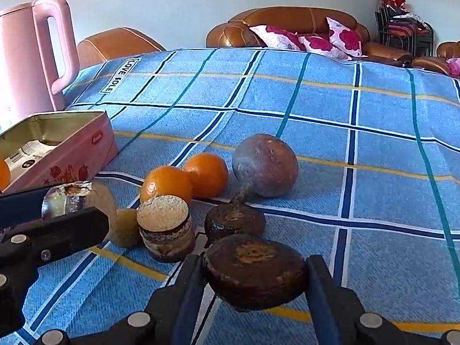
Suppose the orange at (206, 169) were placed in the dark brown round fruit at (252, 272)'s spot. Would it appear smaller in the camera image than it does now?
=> no
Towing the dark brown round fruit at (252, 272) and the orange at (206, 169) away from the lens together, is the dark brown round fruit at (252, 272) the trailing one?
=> yes
